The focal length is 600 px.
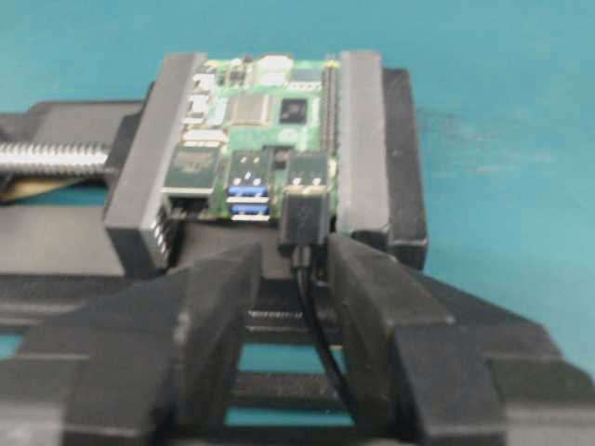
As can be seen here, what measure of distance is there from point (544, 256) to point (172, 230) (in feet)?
0.48

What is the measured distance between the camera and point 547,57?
0.34 m

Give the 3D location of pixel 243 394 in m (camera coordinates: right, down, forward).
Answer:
(-0.017, 0.054, 0.200)

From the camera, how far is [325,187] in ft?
0.59

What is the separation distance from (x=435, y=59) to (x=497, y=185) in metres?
0.11

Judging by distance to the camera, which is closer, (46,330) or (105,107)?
(46,330)

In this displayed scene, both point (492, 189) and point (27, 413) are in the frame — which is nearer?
point (27, 413)

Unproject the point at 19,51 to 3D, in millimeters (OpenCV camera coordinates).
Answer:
(-168, -110, 370)

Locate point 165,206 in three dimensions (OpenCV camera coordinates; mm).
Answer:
(-42, -8, 197)

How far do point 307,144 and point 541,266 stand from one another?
107 mm

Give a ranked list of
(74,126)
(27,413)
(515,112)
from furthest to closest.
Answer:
(515,112) > (74,126) > (27,413)

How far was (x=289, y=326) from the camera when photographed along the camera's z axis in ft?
0.71

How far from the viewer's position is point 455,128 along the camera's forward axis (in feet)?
0.98

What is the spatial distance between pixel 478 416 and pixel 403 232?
127mm

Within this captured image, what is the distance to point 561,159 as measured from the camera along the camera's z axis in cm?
28.2

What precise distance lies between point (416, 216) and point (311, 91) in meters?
0.07

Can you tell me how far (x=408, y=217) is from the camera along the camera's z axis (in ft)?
0.64

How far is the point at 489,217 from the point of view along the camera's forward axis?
25.9 centimetres

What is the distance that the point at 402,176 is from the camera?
209 millimetres

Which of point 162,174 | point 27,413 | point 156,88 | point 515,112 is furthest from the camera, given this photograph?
point 515,112

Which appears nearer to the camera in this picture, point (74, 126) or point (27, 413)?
point (27, 413)

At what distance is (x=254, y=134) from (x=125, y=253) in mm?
62

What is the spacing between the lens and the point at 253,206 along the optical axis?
0.615 feet
